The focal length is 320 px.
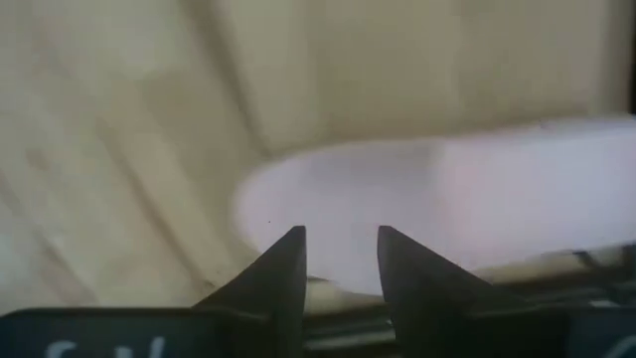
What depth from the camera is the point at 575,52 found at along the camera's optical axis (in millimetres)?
179

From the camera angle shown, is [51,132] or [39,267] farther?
[39,267]

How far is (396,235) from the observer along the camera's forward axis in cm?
9.8

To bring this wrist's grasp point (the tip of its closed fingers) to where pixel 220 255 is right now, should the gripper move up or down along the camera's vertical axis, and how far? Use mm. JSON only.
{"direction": "down", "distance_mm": 55}

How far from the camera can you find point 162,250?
1.088ft

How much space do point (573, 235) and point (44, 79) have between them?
1.396 feet

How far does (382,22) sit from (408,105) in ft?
0.169

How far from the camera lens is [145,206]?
1.013 feet

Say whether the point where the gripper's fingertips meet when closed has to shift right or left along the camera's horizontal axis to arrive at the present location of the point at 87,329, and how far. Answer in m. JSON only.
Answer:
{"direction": "left", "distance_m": 0.036}

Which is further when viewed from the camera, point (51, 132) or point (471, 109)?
point (51, 132)

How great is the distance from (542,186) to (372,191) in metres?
0.113

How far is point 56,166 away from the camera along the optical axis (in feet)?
0.980

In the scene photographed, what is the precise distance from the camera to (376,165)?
0.222m

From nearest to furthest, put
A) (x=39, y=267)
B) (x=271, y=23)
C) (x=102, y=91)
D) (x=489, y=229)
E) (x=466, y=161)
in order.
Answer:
(x=271, y=23)
(x=466, y=161)
(x=489, y=229)
(x=102, y=91)
(x=39, y=267)

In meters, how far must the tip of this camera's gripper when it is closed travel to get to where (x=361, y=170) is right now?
0.120

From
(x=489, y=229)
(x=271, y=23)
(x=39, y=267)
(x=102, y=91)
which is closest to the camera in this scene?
(x=271, y=23)

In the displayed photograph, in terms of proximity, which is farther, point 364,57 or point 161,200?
point 161,200

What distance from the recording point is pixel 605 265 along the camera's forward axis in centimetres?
26.9

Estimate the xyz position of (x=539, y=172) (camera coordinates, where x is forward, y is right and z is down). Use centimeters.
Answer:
(21.2, 14.7, -0.6)

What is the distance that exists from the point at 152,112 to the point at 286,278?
245 mm

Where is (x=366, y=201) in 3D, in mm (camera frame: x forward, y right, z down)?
(235, 36, 14)

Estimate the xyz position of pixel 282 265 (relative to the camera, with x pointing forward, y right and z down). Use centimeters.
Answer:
(7.6, -0.8, 1.9)

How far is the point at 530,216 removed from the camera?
0.746ft

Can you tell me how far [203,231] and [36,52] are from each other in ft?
0.642

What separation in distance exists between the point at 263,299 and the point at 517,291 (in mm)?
309

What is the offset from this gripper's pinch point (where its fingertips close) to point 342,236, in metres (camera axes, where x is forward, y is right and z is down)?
(0.139, 0.010, 0.023)

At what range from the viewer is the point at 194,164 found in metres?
0.282
